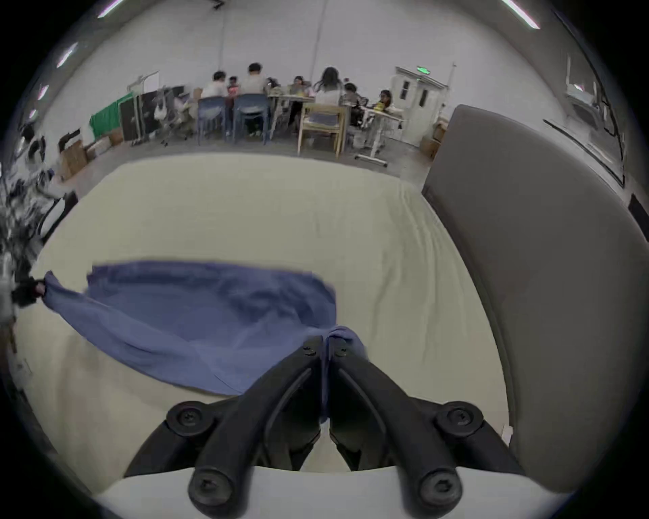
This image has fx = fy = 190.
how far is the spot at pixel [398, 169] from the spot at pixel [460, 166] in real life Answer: 242.2cm
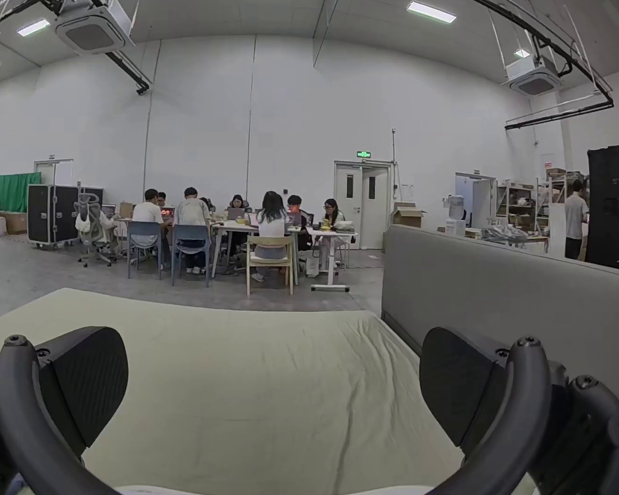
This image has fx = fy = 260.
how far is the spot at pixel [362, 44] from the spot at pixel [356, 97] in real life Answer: 173.5cm
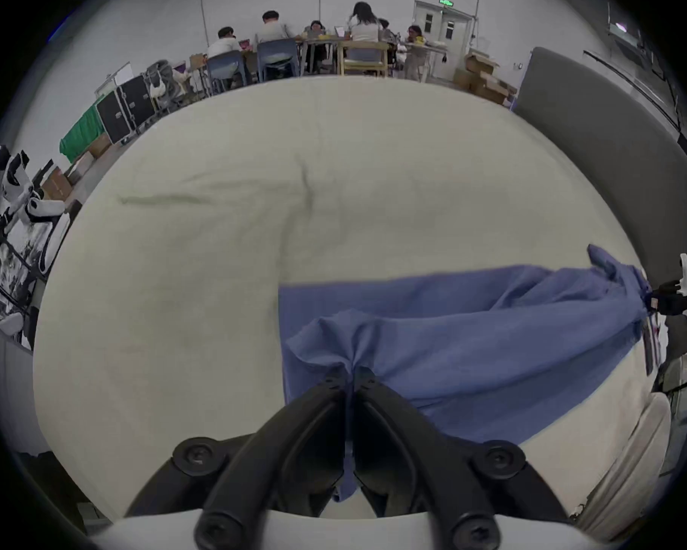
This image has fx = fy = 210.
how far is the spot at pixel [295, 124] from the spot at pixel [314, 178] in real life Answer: 22.3cm
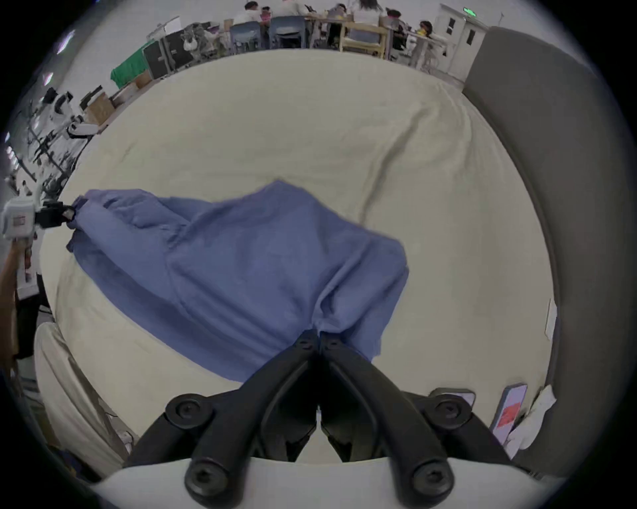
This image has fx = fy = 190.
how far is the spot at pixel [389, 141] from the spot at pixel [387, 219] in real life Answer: 16.5cm
